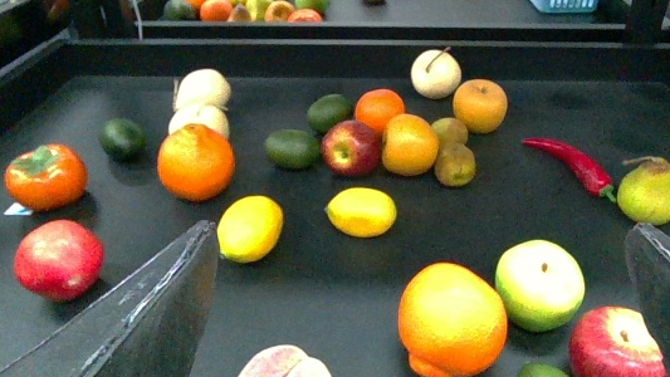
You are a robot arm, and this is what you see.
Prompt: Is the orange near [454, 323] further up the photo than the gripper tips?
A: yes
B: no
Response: B

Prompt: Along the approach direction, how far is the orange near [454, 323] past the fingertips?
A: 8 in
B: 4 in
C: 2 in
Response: A

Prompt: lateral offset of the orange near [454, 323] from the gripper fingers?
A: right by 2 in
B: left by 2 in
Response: A

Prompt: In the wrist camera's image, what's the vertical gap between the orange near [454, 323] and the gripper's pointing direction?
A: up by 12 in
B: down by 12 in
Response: B

